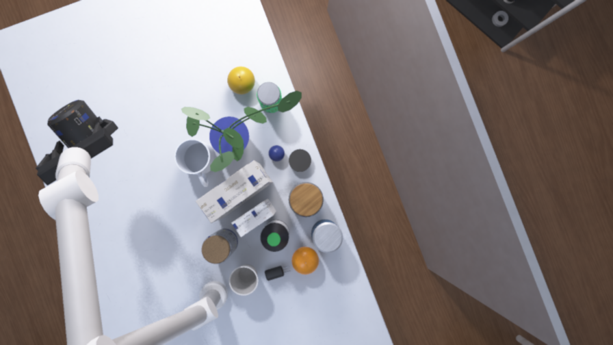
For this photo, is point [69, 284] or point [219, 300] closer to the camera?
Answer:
Point [69, 284]
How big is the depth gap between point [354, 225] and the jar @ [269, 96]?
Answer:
0.94 metres
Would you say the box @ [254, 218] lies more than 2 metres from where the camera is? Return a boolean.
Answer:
False
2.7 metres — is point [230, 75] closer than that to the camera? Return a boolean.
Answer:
True
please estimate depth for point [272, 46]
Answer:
1.26 metres
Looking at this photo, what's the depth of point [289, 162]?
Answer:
1.23 metres
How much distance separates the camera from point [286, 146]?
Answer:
1.25 metres
